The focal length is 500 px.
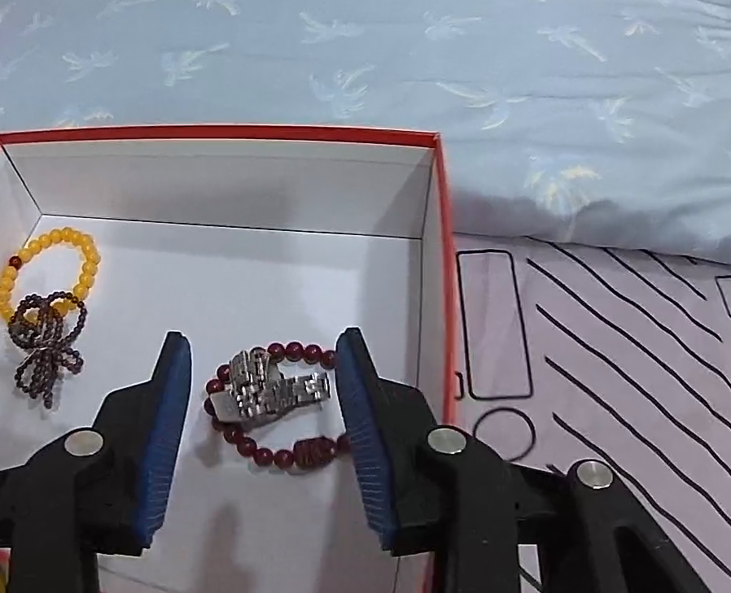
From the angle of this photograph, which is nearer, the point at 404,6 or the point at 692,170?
the point at 692,170

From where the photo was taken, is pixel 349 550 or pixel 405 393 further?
pixel 349 550

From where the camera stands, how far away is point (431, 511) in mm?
75

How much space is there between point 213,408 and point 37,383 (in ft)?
0.283

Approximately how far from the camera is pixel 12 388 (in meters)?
0.193

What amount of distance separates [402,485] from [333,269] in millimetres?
167

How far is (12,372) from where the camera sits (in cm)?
19.7

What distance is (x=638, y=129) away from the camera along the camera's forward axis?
0.251m

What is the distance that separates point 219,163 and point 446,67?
0.152 m

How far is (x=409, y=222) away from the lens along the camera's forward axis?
0.239 meters

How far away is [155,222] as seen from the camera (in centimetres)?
25.1

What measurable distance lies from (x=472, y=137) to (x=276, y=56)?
0.443 feet

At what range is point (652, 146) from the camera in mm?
244

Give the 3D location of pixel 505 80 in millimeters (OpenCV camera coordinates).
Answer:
(87, -122, 271)

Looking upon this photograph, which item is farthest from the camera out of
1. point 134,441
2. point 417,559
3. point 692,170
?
point 692,170

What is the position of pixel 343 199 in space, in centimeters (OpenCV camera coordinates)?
(-1.0, -4.4, 22.9)

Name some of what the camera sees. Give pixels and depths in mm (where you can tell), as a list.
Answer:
- yellow bead bracelet (52, 246)
- red-rimmed white box (447, 246): 168 mm
- striped sheet (626, 368): 208 mm
- dark purple bead string (48, 352)
- silver watch (280, 393): 189 mm
- dark red bead bracelet (282, 459)

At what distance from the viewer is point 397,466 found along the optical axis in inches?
3.27
